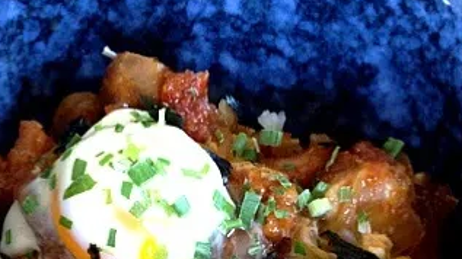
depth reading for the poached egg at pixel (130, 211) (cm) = 36
